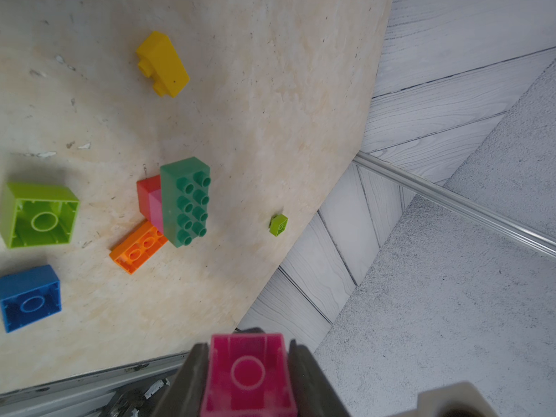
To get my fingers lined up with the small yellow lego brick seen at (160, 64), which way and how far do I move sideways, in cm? 5.5 centimetres left
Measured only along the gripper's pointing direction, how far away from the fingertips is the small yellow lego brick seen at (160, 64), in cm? 12.3 centimetres
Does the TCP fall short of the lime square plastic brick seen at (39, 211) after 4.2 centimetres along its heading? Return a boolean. true
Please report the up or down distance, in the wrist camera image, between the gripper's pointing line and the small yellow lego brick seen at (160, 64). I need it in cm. 10.1 centimetres up
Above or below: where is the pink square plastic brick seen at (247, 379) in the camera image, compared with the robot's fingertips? below
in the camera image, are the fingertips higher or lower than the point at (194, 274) lower
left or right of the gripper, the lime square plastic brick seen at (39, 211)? left
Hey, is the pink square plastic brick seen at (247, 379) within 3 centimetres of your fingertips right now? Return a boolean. true
